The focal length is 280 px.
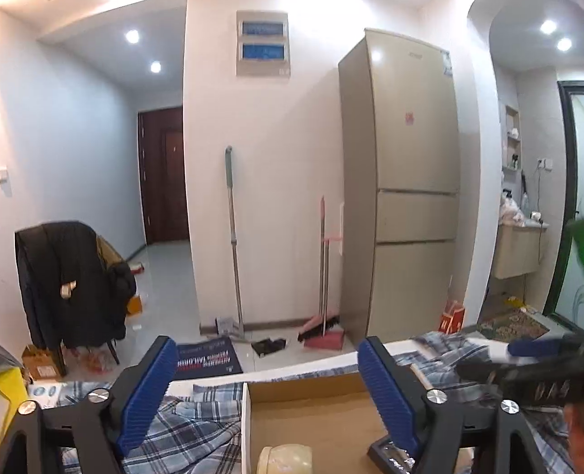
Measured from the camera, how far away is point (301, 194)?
164.0cm

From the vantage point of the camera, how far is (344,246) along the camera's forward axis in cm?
172.5

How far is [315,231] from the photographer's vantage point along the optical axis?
1.69 metres

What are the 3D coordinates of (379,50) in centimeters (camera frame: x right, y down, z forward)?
(42.9, -89.3, 105.7)

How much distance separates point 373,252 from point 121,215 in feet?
10.39

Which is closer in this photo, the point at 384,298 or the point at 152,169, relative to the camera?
the point at 384,298

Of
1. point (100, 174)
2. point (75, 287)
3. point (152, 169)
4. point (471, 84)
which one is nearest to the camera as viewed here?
point (75, 287)

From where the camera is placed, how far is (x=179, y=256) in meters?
3.46

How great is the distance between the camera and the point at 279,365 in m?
1.43

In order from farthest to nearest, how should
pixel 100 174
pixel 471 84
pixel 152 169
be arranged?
pixel 152 169, pixel 100 174, pixel 471 84

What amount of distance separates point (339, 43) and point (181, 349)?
219.0cm

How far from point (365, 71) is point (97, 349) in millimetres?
2171

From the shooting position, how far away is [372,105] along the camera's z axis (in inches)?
45.04

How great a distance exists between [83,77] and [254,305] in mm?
2818

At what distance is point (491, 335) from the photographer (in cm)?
155.9

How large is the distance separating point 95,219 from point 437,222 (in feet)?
9.89

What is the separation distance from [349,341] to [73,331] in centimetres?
159.4

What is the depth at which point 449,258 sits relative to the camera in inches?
53.73

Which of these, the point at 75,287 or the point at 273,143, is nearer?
the point at 75,287

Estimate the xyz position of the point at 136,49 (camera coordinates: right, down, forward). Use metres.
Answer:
(-1.477, -1.958, 1.995)

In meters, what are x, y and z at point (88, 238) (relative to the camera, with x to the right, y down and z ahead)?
(-0.967, -0.015, 1.076)

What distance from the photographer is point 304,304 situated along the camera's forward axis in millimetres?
1792

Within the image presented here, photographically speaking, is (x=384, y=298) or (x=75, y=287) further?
(x=384, y=298)
